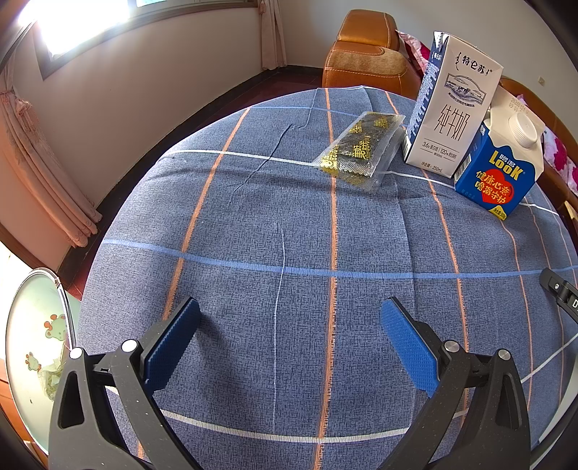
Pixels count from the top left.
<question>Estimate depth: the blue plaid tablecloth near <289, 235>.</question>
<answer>About 5.3 inches</answer>
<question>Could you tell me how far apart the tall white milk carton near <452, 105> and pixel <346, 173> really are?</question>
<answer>About 4.4 inches</answer>
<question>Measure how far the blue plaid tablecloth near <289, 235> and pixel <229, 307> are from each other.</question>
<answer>About 2.2 inches</answer>
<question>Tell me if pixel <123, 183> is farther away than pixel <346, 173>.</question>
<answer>Yes</answer>
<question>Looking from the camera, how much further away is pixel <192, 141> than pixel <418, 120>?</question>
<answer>About 1.4 inches</answer>
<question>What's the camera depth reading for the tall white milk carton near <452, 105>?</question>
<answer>About 4.6 inches</answer>
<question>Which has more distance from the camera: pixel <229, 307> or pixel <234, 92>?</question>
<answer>Pixel <234, 92></answer>
